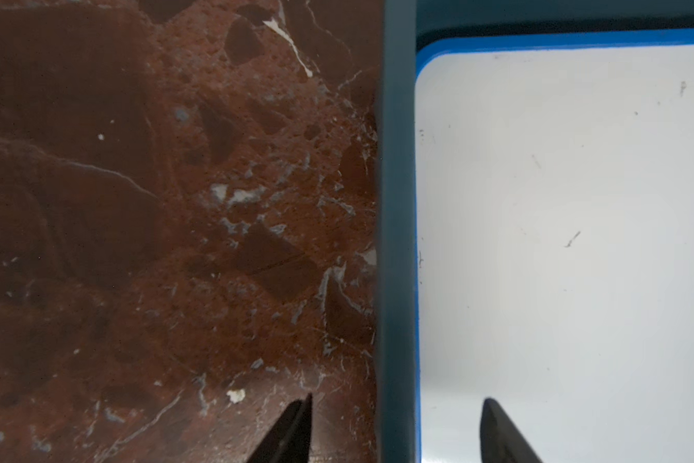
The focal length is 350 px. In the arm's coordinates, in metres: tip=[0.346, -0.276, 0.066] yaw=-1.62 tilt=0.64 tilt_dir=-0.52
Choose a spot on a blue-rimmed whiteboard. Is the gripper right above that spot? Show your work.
Blue-rimmed whiteboard: at (652, 178)
Going straight down, the gripper lands at: (350, 362)
Offset right in the image ≈ 0.112 m
Offset up in the image ≈ 0.070 m
Image right, in the arm's axes = (cos(yaw), sin(yaw)) = (cos(-1.62), sin(-1.62)) = (-0.049, -0.999)
Image up, in the arm's axes = (-sin(yaw), cos(yaw)) = (0.999, -0.049)
Move = offset right × image right + offset up × image up = 0.112 × (-0.049, -0.999) + 0.070 × (0.999, -0.049) = (0.064, -0.115) m
Goal = tip + move = (0.346, -0.276) + (0.064, -0.115) = (0.410, -0.391) m
Length of the move = √(0.064² + (-0.115)²) = 0.132 m
Lined up (within 0.02 m)? 0.132 ≥ 0.02, so no
